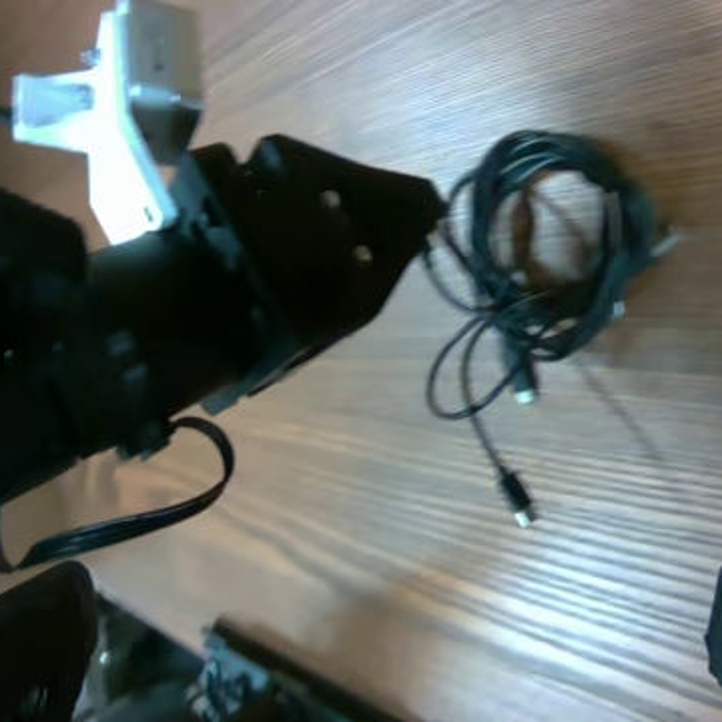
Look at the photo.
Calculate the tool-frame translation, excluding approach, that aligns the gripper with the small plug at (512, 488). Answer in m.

0.053 metres right; 0.145 metres down

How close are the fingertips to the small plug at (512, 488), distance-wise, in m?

0.277 metres

